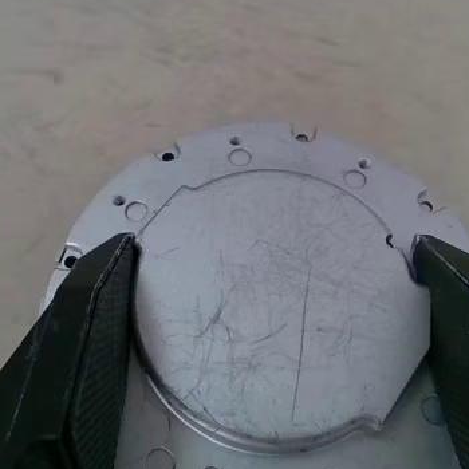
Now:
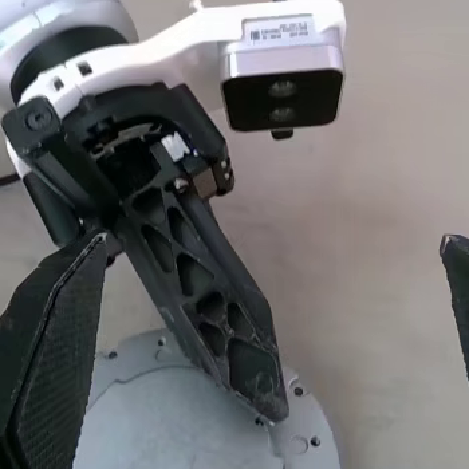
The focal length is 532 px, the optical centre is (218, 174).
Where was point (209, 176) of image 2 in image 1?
moved
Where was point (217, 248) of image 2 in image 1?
moved
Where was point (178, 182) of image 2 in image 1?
moved
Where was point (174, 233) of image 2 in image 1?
moved
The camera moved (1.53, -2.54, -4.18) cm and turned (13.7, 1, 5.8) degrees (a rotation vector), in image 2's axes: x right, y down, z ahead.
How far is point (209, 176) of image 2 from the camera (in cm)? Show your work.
Same point in image 1: it moved, so can't triangulate
Depth by eye ~ 16.4 cm
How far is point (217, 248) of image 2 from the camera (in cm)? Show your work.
Same point in image 1: it moved, so can't triangulate
Depth by eye ~ 15.1 cm
